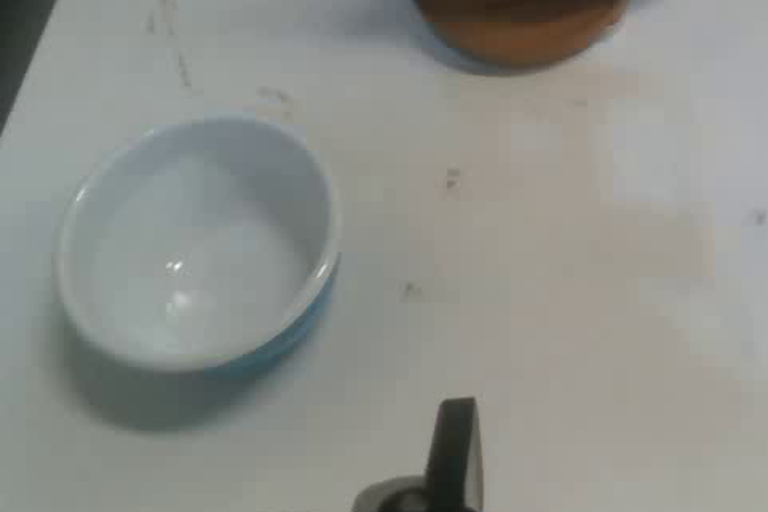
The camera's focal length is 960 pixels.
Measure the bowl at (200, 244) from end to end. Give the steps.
True span ≈ 14.1 cm
Opposite edges: (58, 241), (341, 248)
Apparent span = √((341 − 58)² + (248 − 241)²) = 283 px
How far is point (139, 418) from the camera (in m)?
0.522
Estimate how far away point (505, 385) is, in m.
0.514
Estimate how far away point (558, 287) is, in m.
0.535
